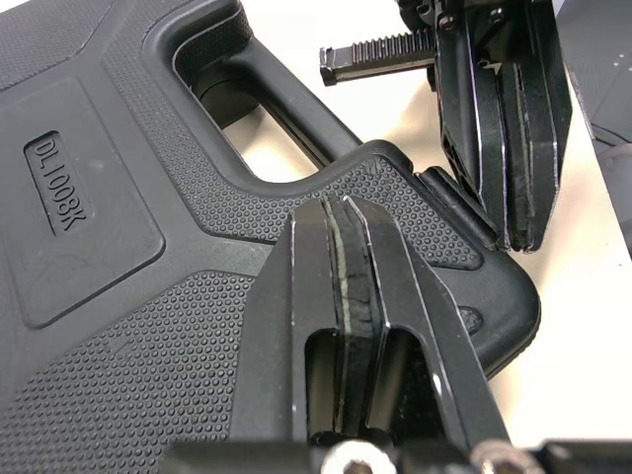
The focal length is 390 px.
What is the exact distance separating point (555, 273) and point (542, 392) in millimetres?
45

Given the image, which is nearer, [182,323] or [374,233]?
[374,233]

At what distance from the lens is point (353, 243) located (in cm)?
6.9

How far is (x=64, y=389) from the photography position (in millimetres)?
95

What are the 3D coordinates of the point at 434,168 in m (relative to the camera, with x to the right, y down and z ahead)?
(0.035, -0.020, 0.114)

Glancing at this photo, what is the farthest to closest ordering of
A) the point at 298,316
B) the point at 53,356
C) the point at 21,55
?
the point at 21,55
the point at 53,356
the point at 298,316

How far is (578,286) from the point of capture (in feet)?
0.467

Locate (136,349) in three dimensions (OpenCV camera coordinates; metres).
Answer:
(-0.045, 0.028, 0.097)

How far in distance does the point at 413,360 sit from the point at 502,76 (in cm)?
10.6

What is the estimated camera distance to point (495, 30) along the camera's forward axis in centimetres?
12.4

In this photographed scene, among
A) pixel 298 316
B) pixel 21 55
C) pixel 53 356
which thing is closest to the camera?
pixel 298 316

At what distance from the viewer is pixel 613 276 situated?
0.142 metres

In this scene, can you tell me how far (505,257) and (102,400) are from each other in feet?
0.348

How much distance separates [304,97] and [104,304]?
0.369 feet

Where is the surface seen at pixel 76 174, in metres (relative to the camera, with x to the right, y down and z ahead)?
(-0.078, -0.020, 0.126)

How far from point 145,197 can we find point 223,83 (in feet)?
0.288

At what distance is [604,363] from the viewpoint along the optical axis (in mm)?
128

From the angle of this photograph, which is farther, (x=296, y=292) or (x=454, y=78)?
(x=454, y=78)

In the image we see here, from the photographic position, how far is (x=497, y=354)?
91mm

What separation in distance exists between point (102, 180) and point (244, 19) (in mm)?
97

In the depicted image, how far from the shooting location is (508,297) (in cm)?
9.5

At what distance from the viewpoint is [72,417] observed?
0.300 ft

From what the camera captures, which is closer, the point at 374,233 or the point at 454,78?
the point at 374,233
